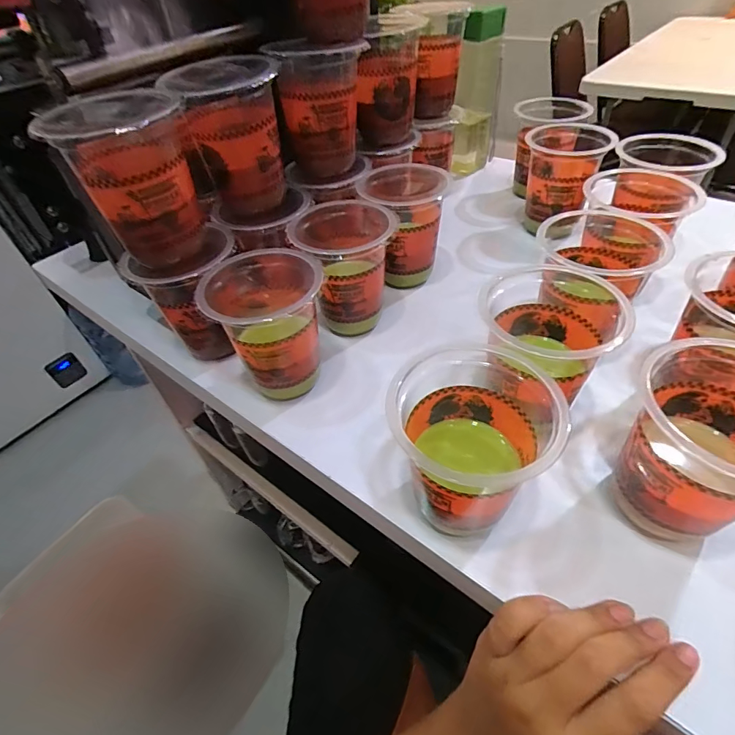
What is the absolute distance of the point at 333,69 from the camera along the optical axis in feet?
1.218

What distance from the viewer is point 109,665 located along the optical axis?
1.110 meters

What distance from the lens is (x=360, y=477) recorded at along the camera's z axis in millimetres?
317

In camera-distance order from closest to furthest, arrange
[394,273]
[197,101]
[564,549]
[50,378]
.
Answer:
[564,549], [197,101], [394,273], [50,378]

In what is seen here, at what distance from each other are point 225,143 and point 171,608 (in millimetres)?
1280

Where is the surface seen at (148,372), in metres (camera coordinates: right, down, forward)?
(-0.374, 0.008, 0.723)

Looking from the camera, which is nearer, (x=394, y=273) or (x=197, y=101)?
(x=197, y=101)

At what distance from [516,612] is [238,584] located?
1278mm

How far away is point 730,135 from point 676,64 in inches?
17.18

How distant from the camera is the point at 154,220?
1.009 feet

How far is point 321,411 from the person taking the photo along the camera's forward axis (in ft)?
1.192

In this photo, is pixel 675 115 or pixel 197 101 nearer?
pixel 197 101

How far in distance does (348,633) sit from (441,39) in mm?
736

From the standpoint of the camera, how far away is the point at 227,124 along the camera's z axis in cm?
33.0

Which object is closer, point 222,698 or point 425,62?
point 425,62

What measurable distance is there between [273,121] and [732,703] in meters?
0.469

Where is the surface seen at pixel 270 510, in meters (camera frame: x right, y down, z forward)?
(-0.251, 0.371, 1.099)

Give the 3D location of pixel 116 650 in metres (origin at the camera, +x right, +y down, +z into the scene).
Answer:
(-0.660, 0.745, 1.117)

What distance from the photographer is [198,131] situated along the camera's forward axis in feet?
1.053

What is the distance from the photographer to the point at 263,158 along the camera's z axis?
1.142 ft

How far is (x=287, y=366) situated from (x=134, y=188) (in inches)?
6.16

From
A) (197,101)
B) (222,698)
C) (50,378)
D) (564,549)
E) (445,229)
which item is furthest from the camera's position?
(50,378)

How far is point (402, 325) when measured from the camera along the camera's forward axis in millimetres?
422
